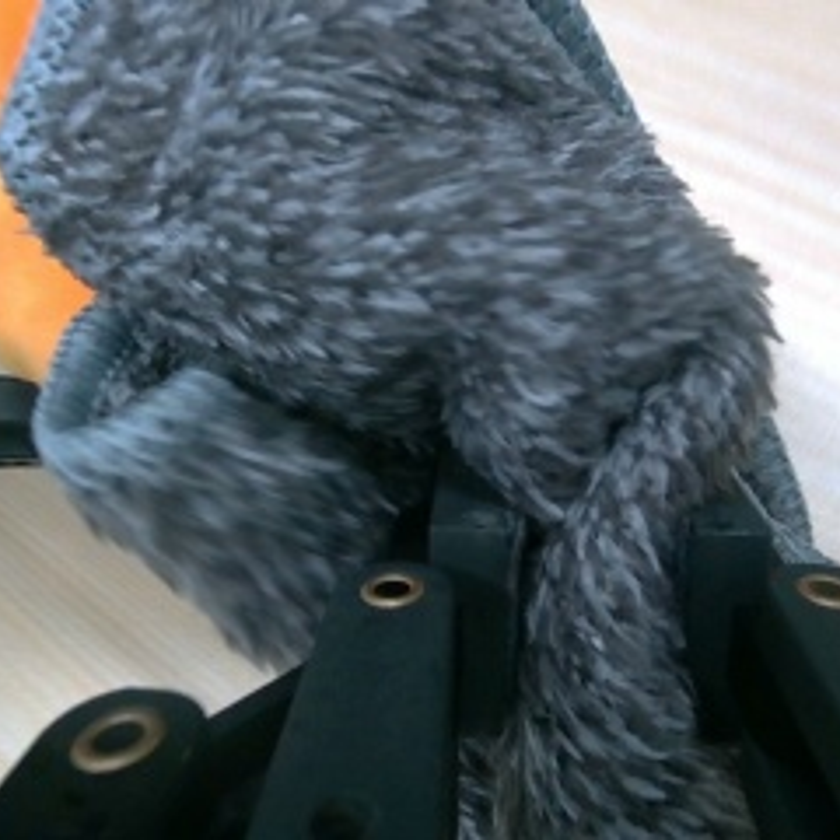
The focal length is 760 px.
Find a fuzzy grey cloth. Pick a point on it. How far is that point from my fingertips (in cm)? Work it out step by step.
Where the fingertips would meet: pixel (562, 463), depth ≈ 11.2 cm
Fuzzy grey cloth: pixel (351, 190), depth ≈ 7.8 cm
Forward = object depth - fingertip depth = 7.8 - 11.2 = -3.4 cm
Right of the fingertips ≈ -2.4 cm
Down from the fingertips ≈ -3.0 cm
Total distance = √(forward² + right² + down²) = √((-3.4)² + (-2.4)² + (-3.0)²) = 5.1 cm
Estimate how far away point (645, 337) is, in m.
0.079
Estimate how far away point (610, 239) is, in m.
0.079
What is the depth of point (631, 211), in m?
0.081
